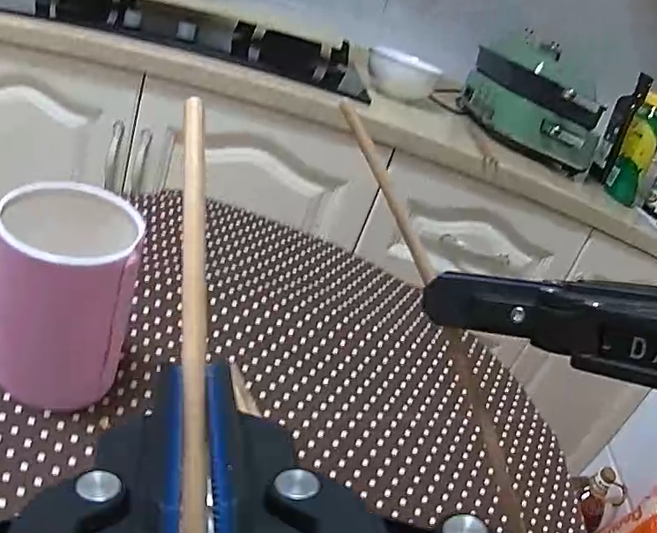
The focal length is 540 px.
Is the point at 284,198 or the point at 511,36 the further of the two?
the point at 511,36

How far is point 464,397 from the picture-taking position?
442 millimetres

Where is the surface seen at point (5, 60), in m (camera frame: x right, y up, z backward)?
(-0.520, 0.348, -0.736)

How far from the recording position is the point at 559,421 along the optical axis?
1.165 m

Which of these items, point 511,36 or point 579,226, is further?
point 511,36

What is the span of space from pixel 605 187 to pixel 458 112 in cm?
37.2

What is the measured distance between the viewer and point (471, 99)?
44.02 inches

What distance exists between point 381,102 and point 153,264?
2.035ft

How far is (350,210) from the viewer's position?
883 millimetres

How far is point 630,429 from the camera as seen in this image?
115.5cm

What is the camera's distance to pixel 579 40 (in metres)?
1.282

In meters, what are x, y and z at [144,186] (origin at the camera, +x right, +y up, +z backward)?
(-0.302, 0.133, -0.853)

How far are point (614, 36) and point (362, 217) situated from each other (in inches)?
39.87

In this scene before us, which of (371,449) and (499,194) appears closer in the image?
(371,449)

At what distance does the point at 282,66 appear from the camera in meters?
0.922

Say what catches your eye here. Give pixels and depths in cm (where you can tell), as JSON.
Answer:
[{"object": "chopstick", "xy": [195, 270]}, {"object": "pink cup", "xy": [63, 300], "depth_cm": 23.8}]

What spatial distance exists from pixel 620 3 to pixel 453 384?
1326 millimetres

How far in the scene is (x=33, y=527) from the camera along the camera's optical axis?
61mm
